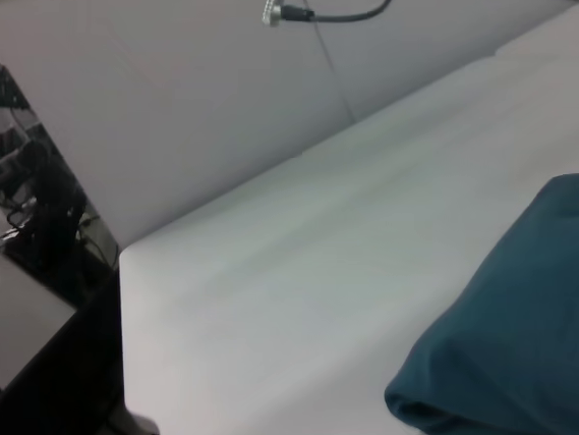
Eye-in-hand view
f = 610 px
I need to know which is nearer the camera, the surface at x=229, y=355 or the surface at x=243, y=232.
The surface at x=229, y=355
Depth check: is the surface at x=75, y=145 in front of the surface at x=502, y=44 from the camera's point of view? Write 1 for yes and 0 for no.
1
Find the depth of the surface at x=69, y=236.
About 175.4 cm
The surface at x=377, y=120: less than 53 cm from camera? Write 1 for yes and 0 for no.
0
